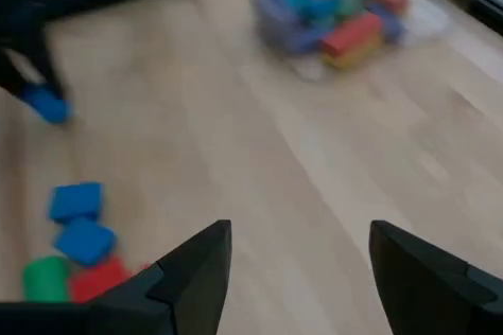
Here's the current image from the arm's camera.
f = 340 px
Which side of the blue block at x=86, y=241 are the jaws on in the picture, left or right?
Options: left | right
right
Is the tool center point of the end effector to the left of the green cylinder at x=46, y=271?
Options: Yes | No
No
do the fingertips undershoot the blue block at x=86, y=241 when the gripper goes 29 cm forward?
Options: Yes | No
No
